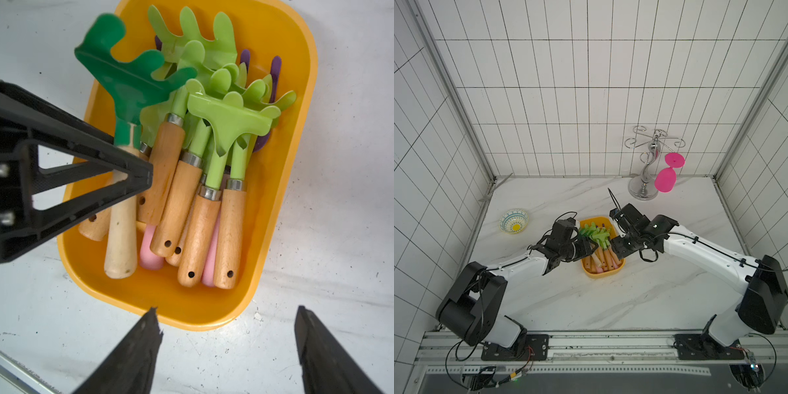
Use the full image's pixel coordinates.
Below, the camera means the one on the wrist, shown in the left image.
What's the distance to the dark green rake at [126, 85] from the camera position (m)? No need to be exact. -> 0.17 m.
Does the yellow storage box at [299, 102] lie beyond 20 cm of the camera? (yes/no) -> No.
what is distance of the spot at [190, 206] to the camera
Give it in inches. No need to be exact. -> 8 in.
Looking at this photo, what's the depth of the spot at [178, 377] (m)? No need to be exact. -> 0.24 m.
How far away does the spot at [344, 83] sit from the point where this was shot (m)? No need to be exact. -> 0.21 m.
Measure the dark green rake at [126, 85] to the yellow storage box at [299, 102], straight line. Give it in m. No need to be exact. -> 0.13 m.
